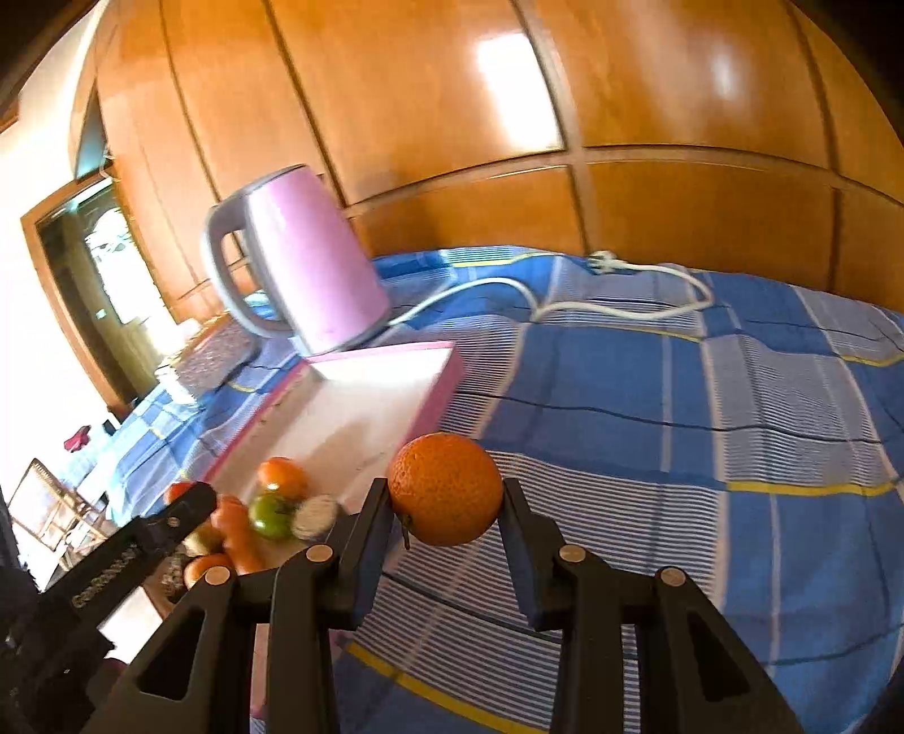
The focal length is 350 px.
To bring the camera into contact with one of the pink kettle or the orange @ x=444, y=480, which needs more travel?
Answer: the pink kettle
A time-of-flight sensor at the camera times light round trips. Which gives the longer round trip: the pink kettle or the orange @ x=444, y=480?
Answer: the pink kettle
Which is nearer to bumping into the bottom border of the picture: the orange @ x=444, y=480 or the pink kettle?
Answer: the orange
